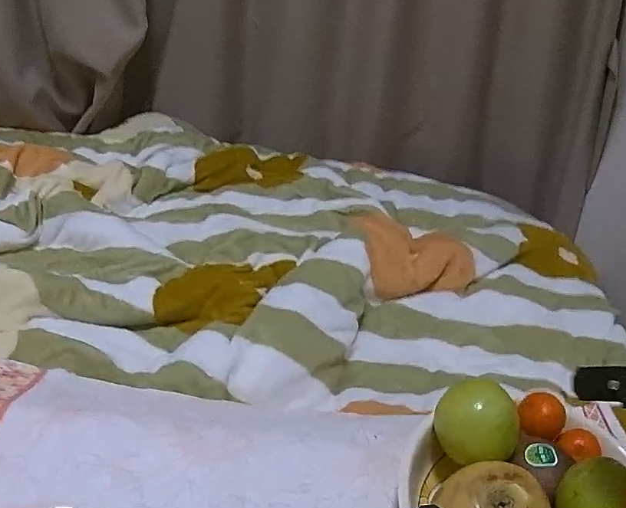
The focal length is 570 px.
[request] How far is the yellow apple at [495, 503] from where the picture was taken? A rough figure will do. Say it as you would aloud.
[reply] twenty-six centimetres
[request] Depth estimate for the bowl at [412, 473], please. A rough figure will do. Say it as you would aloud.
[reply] thirty-one centimetres
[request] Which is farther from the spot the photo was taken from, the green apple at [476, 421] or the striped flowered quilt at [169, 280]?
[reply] the striped flowered quilt
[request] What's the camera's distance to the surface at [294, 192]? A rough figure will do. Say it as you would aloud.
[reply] one hundred twelve centimetres
